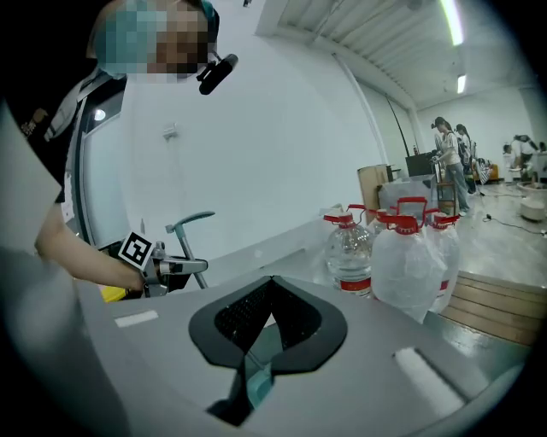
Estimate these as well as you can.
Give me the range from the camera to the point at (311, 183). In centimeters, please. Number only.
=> 85.2
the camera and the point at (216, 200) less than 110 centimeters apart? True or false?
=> true
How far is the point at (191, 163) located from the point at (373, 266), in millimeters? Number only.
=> 971
